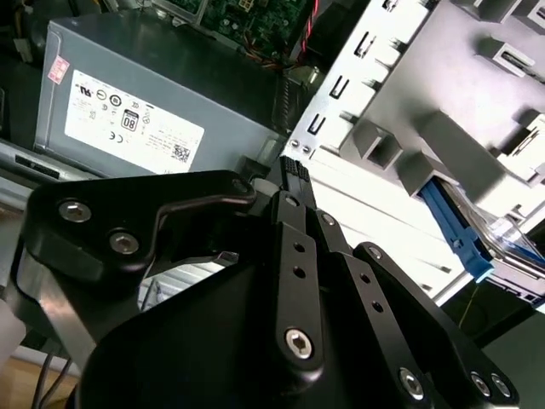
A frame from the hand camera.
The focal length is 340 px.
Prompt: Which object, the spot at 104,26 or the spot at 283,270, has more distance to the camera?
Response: That's the spot at 104,26.

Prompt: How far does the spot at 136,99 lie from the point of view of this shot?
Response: Approximately 19.2 centimetres.

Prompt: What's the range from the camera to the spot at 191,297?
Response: Roughly 7.3 centimetres from the viewpoint.

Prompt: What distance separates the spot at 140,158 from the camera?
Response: Maybe 21.2 centimetres.

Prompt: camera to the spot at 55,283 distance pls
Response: I'd say 6.8 centimetres.

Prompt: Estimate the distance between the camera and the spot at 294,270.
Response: It's roughly 8.6 centimetres from the lens.

